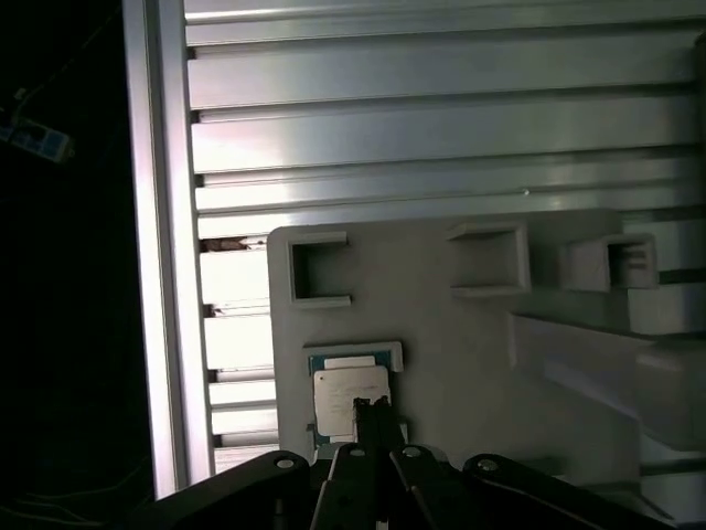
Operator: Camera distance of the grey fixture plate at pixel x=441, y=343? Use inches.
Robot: Approx. 10.3 in.
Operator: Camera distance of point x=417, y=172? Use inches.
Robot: Approx. 10.6 in.
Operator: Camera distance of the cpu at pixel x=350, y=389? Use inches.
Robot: Approx. 9.7 in.
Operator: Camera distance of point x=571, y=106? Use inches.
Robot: Approx. 10.7 in.
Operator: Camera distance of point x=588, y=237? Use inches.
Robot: Approx. 10.5 in.
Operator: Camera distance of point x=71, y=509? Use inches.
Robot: Approx. 43.1 in.
